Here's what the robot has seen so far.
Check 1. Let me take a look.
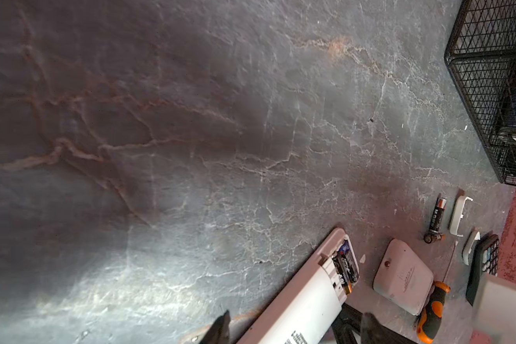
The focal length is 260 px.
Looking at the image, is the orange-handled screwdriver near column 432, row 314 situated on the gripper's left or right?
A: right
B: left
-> A: right
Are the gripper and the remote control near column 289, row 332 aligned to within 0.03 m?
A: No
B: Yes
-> A: No
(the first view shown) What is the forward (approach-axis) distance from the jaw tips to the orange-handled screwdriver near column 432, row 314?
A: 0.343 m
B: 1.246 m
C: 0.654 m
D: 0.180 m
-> D: 0.180 m
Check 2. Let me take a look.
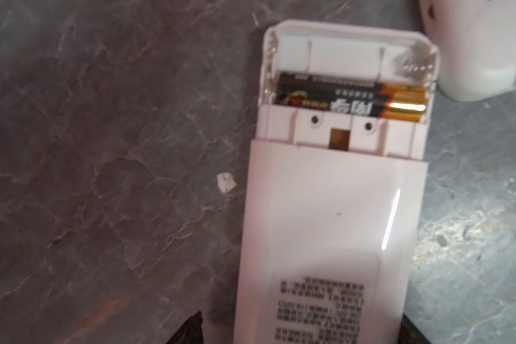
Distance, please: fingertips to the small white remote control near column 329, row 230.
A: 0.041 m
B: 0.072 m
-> A: 0.041 m
